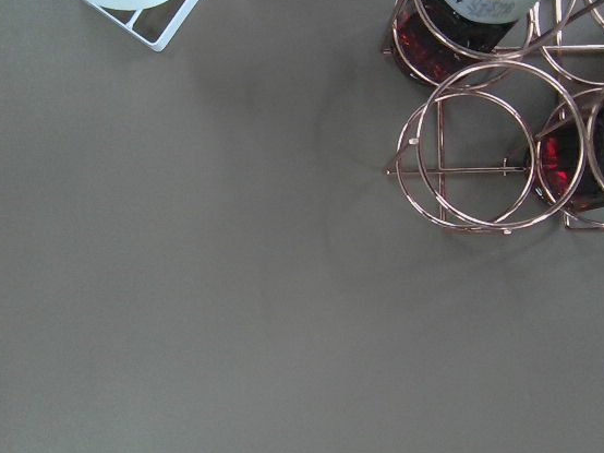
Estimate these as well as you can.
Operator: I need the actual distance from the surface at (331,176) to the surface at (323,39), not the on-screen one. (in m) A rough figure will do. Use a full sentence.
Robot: The straight-line distance between the surface at (331,176) and the surface at (323,39) is 0.10 m.
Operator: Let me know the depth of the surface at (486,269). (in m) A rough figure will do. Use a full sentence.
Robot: Relative to the camera, the surface at (486,269) sits at a depth of 0.38 m.
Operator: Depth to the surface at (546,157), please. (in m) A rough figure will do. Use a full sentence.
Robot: The estimated depth of the surface at (546,157) from the camera is 0.35 m.
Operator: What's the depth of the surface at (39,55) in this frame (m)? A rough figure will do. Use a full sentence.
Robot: Looking through the camera, the surface at (39,55) is about 0.38 m away.
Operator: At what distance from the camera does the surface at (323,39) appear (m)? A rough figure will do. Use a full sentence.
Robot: The depth of the surface at (323,39) is 0.38 m.
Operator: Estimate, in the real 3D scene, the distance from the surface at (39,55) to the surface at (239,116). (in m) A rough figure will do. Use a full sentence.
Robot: From the surface at (39,55) to the surface at (239,116) it is 0.16 m.
